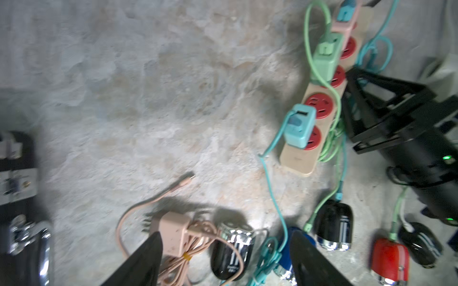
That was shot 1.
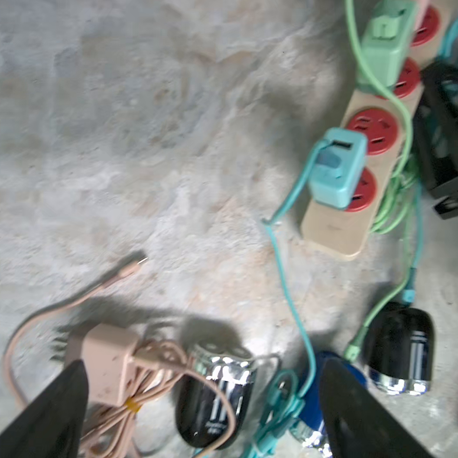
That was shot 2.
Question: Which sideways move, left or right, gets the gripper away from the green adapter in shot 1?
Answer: Left

